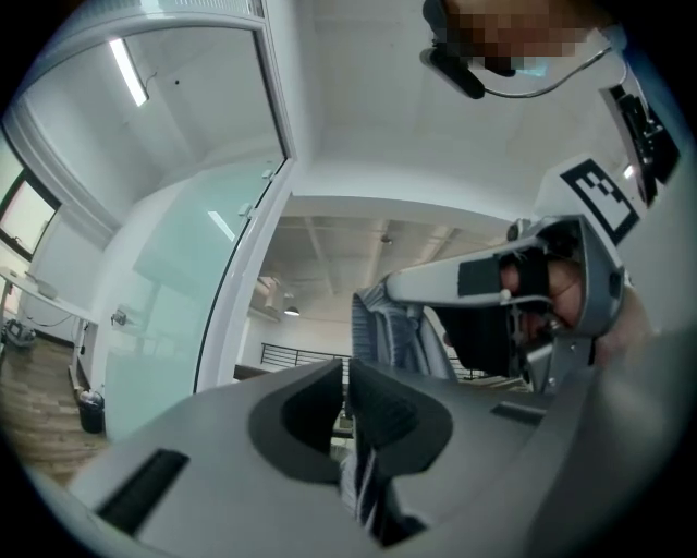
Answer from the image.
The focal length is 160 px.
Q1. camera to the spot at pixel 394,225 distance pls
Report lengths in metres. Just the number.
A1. 3.24

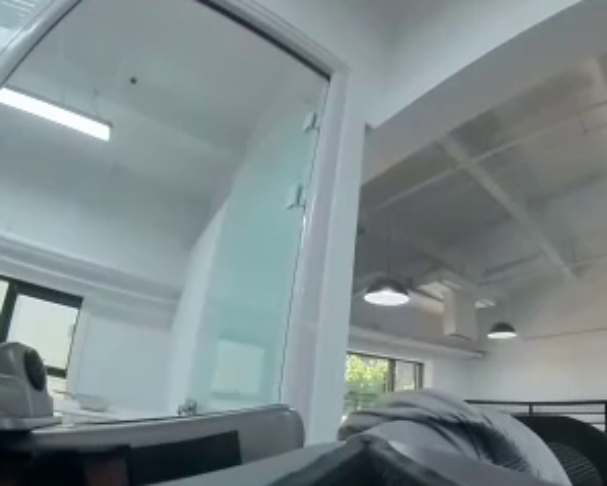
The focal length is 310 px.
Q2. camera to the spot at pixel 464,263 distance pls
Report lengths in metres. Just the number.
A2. 4.49

